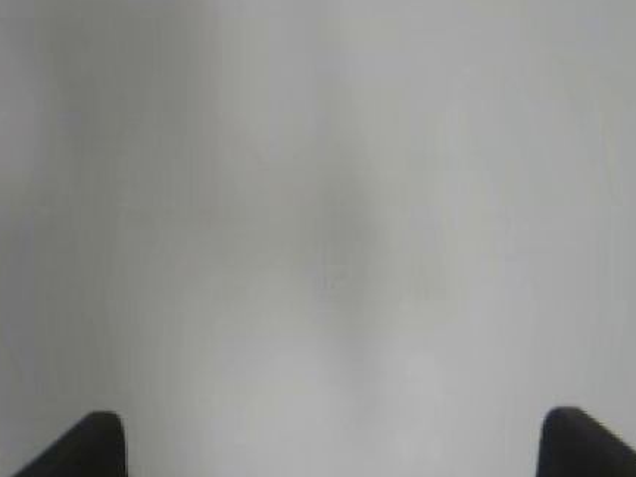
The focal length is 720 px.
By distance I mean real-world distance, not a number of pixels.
Q: Tell me how far it is between the spot at pixel (309,92) and the spot at pixel (573,62).
A: 0.082 metres
Q: Report the point-to-point distance between the spot at pixel (252,214) and the spot at pixel (299,52).
A: 0.052 metres
Q: Tell me the distance between the camera and the spot at pixel (367,249).
A: 0.228 metres
Q: What's the camera depth reading for the spot at pixel (252,214)?
A: 0.226 metres
Q: Less than 0.4 metres between the lens and the spot at pixel (299,52)?
A: yes
Q: How far does the spot at pixel (273,178) sit from the spot at pixel (367,249)?
A: 0.037 metres
Q: distance from camera to the spot at pixel (309,92)?
A: 0.224 metres
